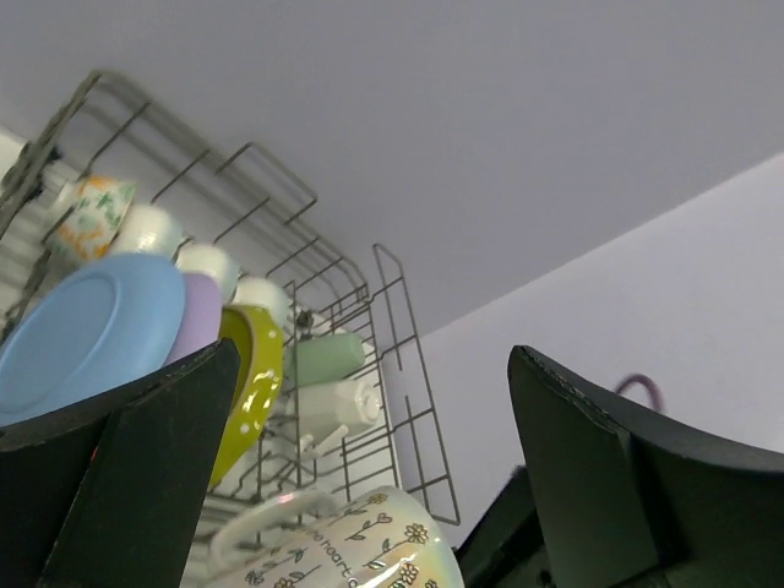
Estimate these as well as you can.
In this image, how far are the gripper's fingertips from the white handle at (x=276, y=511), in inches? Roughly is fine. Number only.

8

